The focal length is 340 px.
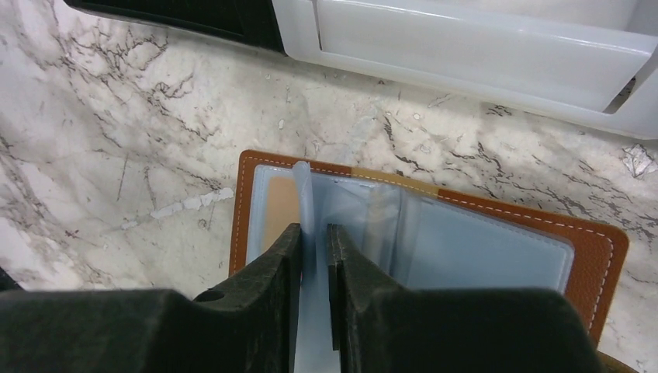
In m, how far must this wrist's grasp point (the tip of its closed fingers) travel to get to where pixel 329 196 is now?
0.02

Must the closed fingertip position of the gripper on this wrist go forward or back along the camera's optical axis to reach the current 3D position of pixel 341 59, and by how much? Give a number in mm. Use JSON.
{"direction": "back", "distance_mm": 31}

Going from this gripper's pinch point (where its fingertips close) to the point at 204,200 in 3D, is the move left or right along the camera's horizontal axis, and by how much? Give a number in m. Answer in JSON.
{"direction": "left", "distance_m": 0.064}

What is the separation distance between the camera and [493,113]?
0.13 metres

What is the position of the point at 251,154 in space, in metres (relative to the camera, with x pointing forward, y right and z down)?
(0.170, -0.040, -0.017)

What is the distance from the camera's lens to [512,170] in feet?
0.43

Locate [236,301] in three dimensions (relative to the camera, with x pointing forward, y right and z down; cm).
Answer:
(6.8, -1.9, 2.3)

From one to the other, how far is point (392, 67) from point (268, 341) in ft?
0.30

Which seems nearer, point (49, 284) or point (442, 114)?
point (442, 114)

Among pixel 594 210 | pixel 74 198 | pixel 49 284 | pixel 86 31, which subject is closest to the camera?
pixel 594 210

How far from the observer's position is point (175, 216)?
19.6cm

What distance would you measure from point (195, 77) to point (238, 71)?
0.03m

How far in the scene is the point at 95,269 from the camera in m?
0.23

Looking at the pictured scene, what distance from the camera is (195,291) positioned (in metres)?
0.20

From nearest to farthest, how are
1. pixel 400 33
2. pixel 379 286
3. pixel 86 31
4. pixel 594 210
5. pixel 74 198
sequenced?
pixel 379 286
pixel 400 33
pixel 594 210
pixel 86 31
pixel 74 198

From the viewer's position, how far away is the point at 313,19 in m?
0.11

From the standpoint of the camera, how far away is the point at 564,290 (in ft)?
0.42

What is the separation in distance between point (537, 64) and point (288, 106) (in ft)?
0.34

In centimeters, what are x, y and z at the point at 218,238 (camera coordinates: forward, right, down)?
(18.7, -6.3, 2.7)

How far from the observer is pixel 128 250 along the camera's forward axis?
214 millimetres

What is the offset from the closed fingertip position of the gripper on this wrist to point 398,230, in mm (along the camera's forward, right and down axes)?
(-1, 36, 0)

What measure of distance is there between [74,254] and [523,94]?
28.3cm

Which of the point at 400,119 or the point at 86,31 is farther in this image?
the point at 86,31

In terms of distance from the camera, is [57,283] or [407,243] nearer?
[407,243]

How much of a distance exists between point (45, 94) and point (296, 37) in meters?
0.21

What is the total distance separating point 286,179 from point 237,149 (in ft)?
0.12

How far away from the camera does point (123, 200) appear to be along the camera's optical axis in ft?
0.69
